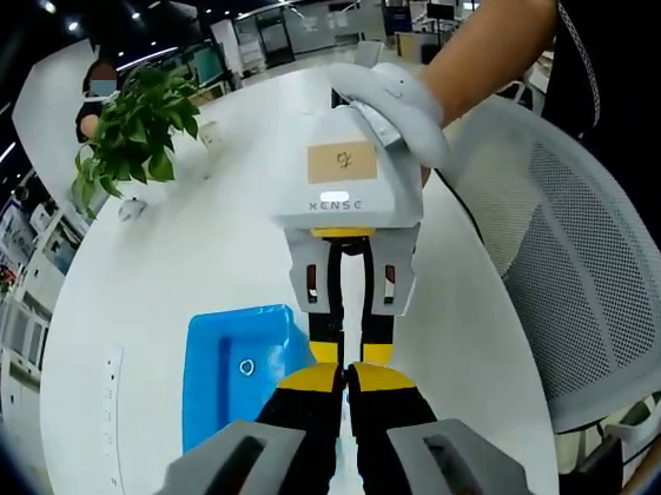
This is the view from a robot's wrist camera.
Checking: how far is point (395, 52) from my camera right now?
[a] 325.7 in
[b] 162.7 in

b

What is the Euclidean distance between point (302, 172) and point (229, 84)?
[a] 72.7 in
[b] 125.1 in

a

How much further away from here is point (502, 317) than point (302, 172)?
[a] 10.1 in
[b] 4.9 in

b

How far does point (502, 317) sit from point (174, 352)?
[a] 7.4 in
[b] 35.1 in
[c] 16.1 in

c

